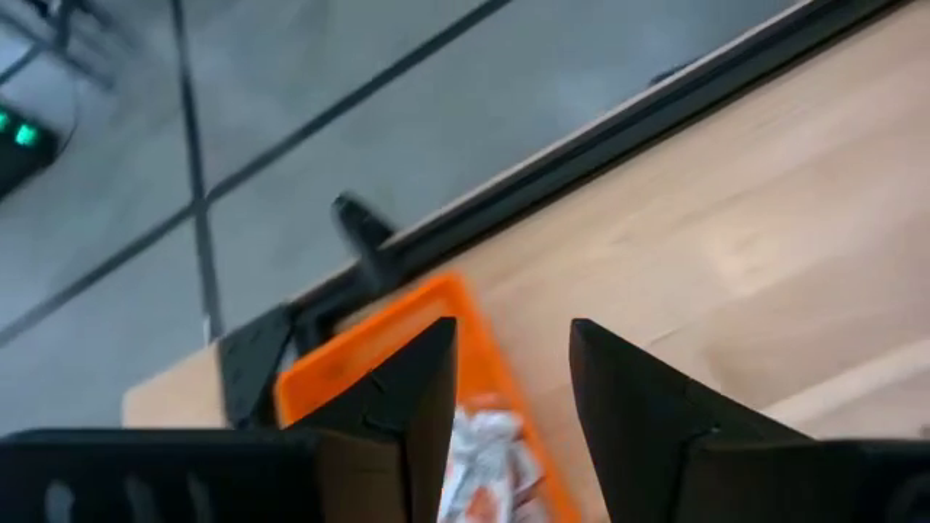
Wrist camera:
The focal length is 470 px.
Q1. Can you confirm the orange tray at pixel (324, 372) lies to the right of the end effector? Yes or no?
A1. No.

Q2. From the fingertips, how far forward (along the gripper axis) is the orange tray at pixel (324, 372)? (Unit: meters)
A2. 0.12 m.

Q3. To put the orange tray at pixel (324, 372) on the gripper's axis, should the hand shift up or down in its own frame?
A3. Down.

